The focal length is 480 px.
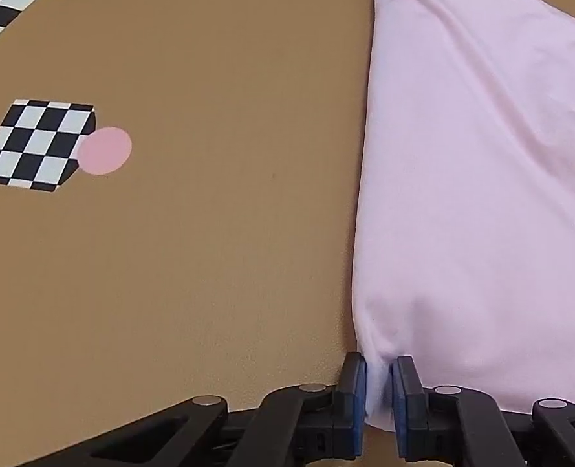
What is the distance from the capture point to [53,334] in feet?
0.53

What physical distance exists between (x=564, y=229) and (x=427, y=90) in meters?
0.09

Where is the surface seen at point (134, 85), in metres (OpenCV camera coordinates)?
(-0.076, -0.071, 0.221)

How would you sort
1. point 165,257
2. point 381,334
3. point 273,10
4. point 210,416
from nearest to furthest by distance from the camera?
1. point 210,416
2. point 381,334
3. point 165,257
4. point 273,10

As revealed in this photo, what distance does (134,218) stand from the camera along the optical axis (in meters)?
0.19

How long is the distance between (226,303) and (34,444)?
9.0 cm

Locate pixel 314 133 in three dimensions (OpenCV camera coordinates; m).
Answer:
(0.011, -0.045, 0.215)

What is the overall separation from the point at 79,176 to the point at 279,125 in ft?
0.30

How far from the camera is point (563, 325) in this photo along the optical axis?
0.16 meters

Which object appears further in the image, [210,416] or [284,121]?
[284,121]

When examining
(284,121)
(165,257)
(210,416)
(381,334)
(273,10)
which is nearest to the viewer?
(210,416)

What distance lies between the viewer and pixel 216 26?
24.5 cm

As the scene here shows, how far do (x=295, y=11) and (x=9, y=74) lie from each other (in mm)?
164

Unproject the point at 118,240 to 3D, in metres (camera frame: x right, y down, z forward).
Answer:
(-0.067, 0.002, 0.182)

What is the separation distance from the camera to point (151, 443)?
86 mm

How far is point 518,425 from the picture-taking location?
89 mm

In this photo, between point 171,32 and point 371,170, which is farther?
point 171,32

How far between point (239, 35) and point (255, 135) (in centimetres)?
7.1

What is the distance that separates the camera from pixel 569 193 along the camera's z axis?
0.639 ft

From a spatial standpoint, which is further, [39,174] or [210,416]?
[39,174]

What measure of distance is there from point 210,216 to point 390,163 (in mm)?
76

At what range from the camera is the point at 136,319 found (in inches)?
6.64

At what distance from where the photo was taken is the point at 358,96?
0.23 m
